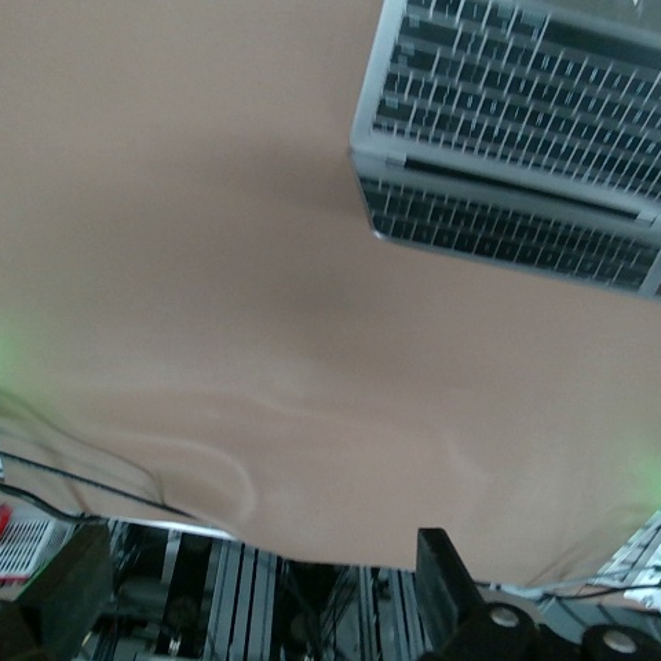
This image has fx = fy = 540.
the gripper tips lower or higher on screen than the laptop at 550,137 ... lower
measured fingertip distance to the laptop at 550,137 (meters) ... 0.389
